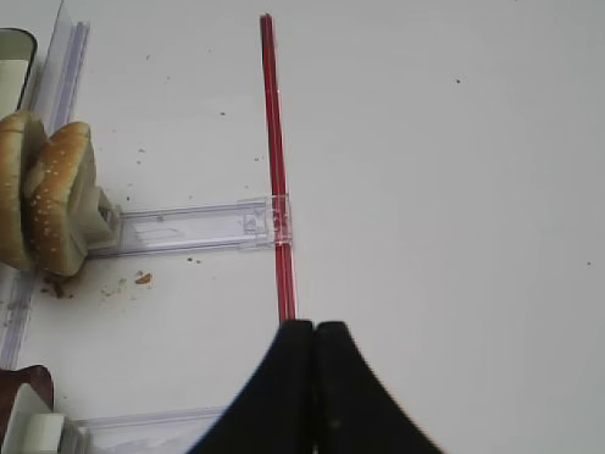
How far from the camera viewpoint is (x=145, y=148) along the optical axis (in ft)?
1.35

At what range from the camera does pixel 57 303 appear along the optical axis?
0.35 meters

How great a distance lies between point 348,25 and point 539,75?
15.4 centimetres

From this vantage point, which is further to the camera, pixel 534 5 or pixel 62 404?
pixel 534 5

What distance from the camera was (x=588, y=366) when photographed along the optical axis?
12.81 inches

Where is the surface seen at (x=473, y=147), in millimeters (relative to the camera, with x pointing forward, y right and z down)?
(406, 118, -55)

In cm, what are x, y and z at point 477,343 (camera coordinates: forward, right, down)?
(33.1, 9.7, 6.4)

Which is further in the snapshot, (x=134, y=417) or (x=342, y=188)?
(x=342, y=188)

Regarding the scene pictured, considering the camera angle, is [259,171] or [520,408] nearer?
[520,408]

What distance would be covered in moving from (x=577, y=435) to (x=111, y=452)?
23.6 centimetres

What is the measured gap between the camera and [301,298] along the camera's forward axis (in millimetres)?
348

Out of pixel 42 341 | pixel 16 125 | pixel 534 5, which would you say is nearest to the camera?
pixel 16 125

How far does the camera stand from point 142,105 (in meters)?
0.43

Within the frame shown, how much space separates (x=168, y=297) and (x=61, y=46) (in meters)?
0.24

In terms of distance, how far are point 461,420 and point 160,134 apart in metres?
0.27

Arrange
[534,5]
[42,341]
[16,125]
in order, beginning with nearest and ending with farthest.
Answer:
[16,125], [42,341], [534,5]

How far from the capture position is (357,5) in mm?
490

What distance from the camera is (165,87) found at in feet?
1.45

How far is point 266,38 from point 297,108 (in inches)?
3.12

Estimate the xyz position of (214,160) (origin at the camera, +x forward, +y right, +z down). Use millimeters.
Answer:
(403, -60, -45)

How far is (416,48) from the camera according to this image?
1.512 feet

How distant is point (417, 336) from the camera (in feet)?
1.09

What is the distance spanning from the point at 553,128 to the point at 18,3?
0.44m
